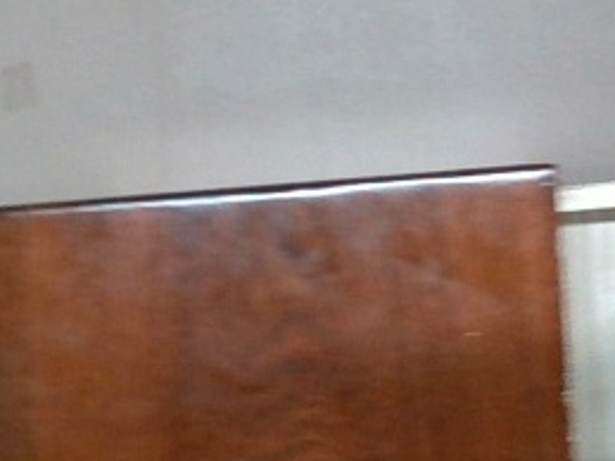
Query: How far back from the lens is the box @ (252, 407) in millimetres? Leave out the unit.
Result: 375
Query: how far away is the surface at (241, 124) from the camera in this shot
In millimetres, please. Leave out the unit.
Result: 582
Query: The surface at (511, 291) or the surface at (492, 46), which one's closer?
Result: surface at (511, 291)
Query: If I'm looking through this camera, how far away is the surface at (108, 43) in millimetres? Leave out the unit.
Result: 593
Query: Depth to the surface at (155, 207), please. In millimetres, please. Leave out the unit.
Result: 376
